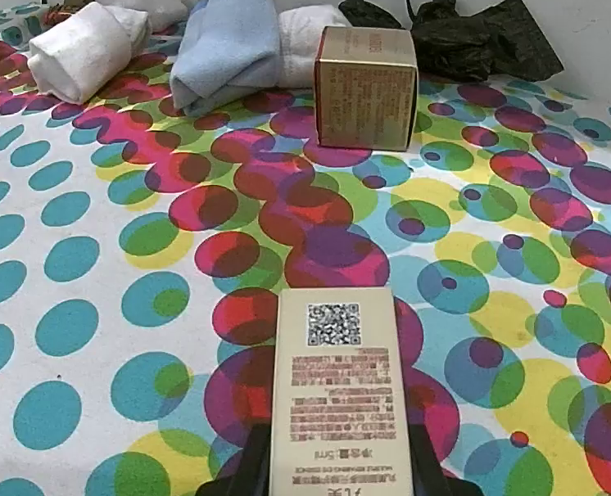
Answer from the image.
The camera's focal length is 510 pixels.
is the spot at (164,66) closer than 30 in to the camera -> Yes
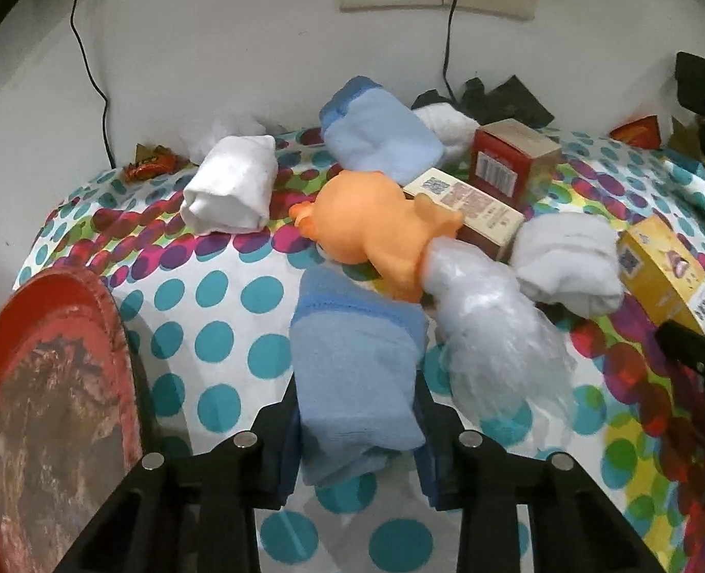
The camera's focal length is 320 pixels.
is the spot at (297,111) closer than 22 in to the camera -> Yes
